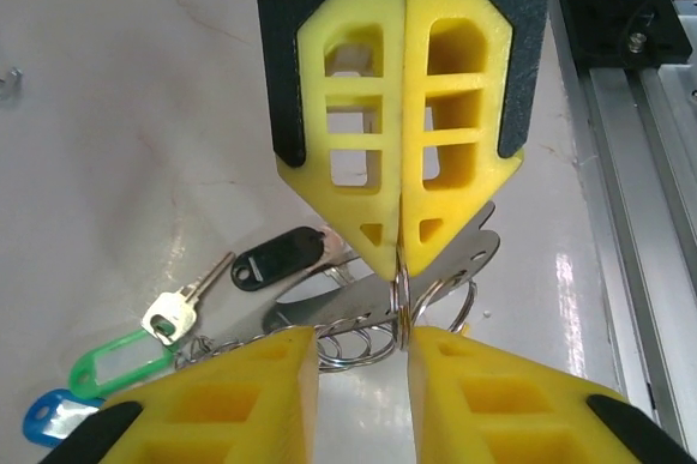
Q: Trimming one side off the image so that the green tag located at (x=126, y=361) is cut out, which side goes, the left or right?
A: left
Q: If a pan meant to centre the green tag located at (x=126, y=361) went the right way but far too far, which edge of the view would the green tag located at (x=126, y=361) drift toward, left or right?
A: right
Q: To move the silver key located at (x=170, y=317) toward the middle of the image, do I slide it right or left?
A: right
